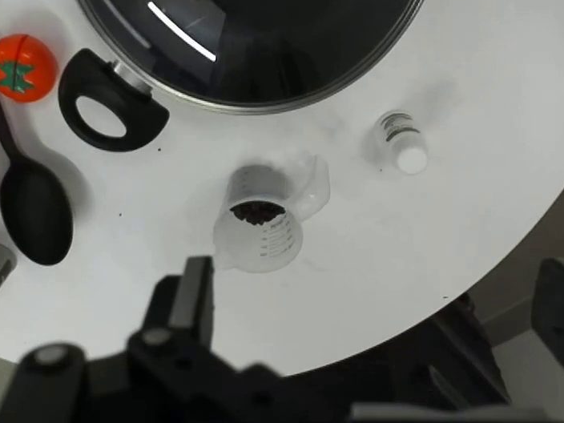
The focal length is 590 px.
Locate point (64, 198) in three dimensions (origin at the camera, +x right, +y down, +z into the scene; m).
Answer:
(-0.221, -0.013, 0.589)

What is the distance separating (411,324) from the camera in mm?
692

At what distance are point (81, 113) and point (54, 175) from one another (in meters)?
0.170

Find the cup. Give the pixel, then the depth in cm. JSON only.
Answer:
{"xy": [259, 231], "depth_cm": 60.2}

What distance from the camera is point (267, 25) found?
50.7cm

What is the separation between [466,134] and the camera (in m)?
0.569

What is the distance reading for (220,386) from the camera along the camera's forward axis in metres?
0.095

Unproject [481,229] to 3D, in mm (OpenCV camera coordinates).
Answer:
(208, 19, 622)

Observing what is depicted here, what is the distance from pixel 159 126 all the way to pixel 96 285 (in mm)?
290

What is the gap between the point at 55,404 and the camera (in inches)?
3.76

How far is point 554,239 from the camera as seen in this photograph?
5.289 ft

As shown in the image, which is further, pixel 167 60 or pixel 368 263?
pixel 368 263

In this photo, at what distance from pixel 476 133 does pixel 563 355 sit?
17.65 inches

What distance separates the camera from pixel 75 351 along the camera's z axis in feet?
0.358

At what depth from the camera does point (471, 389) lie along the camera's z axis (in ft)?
3.744

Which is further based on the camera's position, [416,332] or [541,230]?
[541,230]

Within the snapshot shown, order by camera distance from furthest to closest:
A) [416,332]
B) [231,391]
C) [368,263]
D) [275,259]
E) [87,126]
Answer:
[416,332] > [368,263] > [275,259] > [87,126] > [231,391]

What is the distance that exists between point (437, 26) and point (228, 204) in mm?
250
